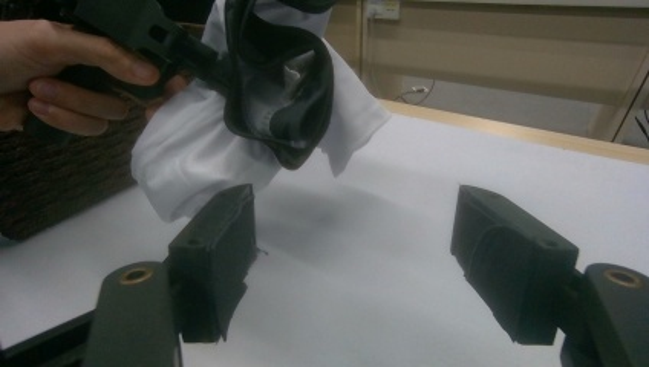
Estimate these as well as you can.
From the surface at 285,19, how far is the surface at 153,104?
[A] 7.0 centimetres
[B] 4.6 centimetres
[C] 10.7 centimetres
[C]
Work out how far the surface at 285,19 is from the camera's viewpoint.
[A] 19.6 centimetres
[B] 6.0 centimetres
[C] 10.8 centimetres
[A]
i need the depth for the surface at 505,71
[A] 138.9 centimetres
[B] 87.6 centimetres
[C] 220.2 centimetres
[A]
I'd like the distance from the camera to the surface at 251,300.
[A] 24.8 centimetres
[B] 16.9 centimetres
[A]
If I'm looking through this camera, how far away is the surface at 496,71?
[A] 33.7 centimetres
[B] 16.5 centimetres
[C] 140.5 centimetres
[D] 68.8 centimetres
[C]
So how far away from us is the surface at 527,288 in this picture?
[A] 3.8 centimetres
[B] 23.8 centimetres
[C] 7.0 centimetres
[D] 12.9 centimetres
[C]
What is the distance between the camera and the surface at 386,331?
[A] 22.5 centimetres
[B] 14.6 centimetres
[A]
